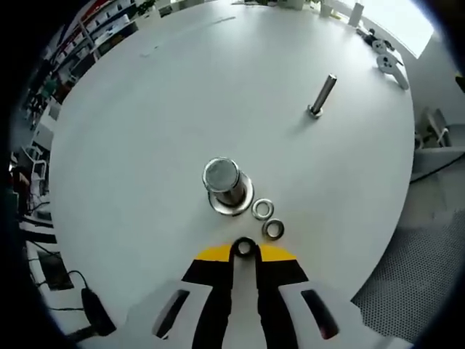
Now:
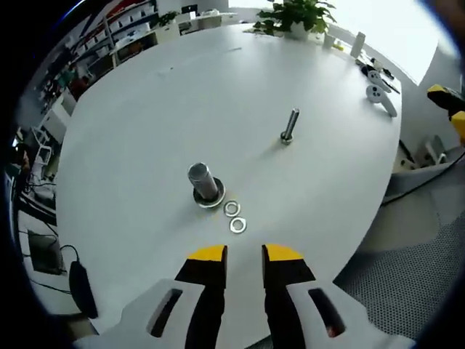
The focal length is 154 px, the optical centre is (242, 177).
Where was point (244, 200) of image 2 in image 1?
[278, 194]
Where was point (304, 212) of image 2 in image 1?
[345, 201]
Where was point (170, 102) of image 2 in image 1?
[159, 82]
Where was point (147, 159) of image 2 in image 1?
[139, 156]
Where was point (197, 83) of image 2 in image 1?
[190, 57]
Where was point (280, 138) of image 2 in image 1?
[306, 111]
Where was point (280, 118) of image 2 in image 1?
[299, 87]
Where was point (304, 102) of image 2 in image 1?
[320, 70]
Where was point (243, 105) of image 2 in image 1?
[253, 74]
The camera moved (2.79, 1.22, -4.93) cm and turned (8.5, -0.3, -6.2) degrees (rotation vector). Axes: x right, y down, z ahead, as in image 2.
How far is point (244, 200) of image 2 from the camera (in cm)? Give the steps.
In image 1: (278, 194)
Lens distortion: small
Without the rotation = (278, 194) rotated by (-8.5, 0.3, 6.2) degrees = (277, 222)
Disparity in x = 277 − 244 = 33 px
Pixels from centre = 277 − 242 = 35 px
Depth = (focal length × move right − pixels from centre × move ahead) / disparity = (154 × 2.79 − 35 × (-4.93)) / 33 = (429.66 − (-172.55)) / 33 = 602.21 / 33 = 18.2 cm
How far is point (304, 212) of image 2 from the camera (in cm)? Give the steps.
In image 1: (345, 201)
Lens distortion: too large to triangulate
Depth ≈ 17.7 cm
